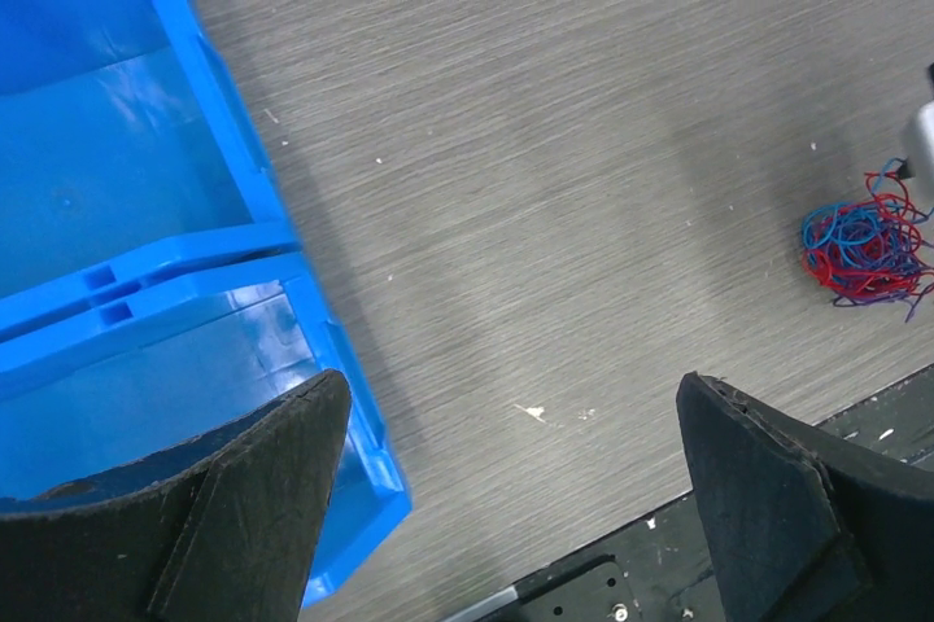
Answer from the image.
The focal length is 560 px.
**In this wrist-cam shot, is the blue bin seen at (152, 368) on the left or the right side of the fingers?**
The answer is left.

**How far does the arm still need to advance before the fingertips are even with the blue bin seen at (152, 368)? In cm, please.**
Around 10.2 centimetres to go.

